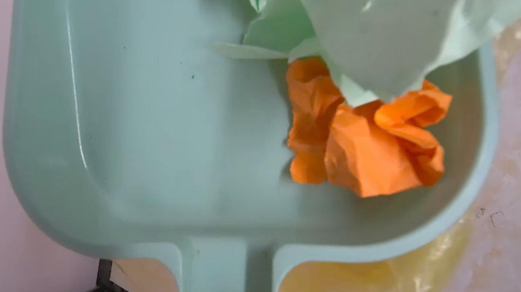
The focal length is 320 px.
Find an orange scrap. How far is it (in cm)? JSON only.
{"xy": [369, 148], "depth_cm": 9.5}
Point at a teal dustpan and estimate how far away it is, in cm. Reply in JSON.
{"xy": [148, 156], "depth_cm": 12.4}
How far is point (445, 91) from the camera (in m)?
0.089
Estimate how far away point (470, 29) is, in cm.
7.6
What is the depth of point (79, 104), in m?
0.128
